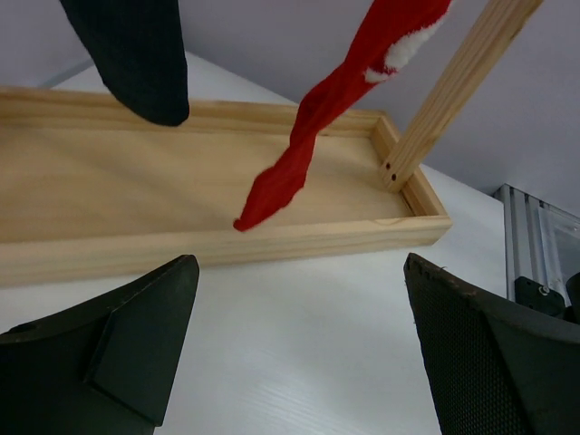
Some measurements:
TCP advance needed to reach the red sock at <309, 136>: 3 inches
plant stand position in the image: no plant stand in this image
